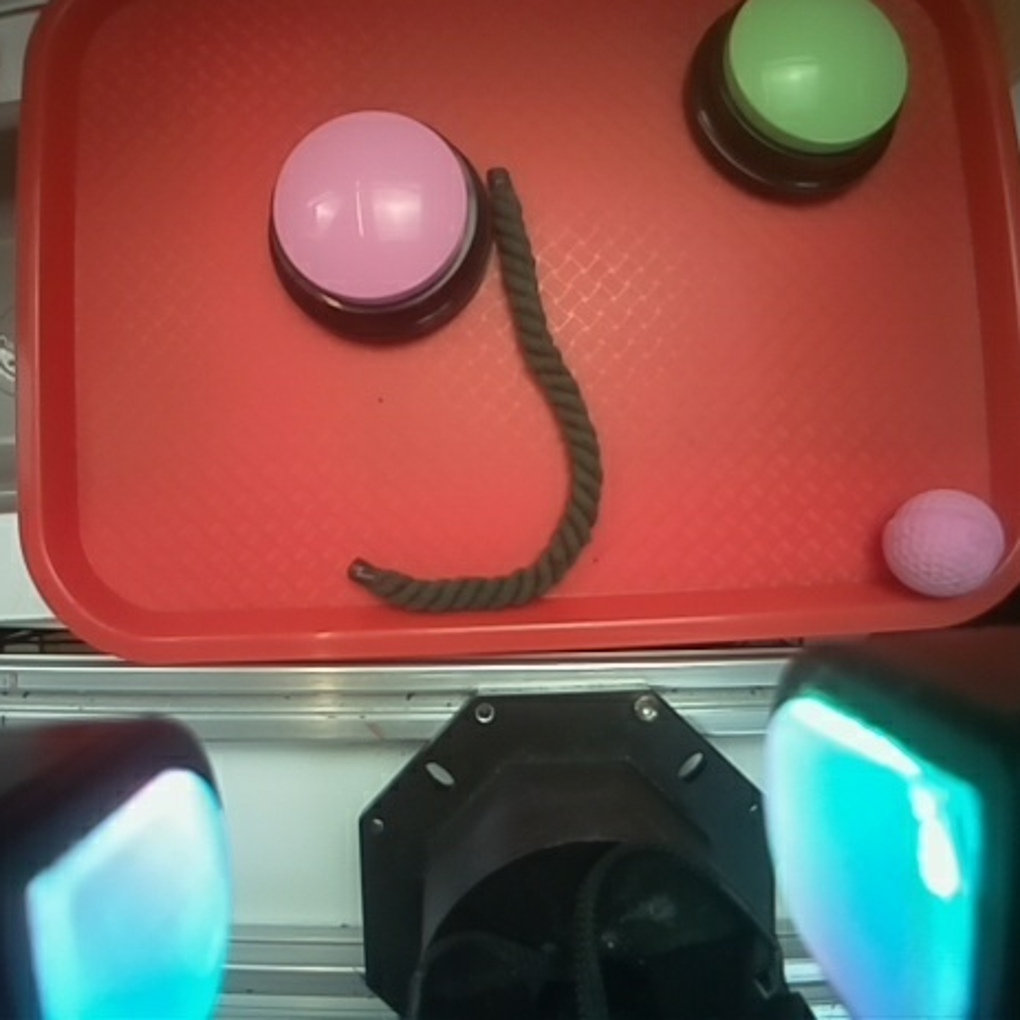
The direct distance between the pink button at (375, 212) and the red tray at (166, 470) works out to 133 millimetres.
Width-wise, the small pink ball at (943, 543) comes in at 42 millimetres.
